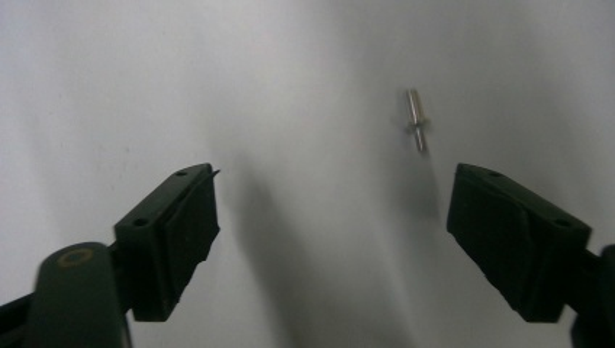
Q: Depth estimate for the small metal pin at <417, 121>, please. [cm] Reply in plain English.
A: Depth: 11.1 cm.
Q: The surface at <285, 250> to the small metal pin at <417, 121>, how far? [cm] Reply in plain English.
A: ~6.6 cm
Q: which one closer to camera, the surface at <168, 271> or the surface at <596, 42>? Reply in plain English.
A: the surface at <168, 271>
Q: How much distance separates the camera from the surface at <530, 89>? [cm] Reply in plain English.
A: I'd say 10.8 cm.
Q: If I'm looking through this camera, how far away is the surface at <285, 250>? [cm] Reply in plain English.
A: 11.5 cm from the camera.
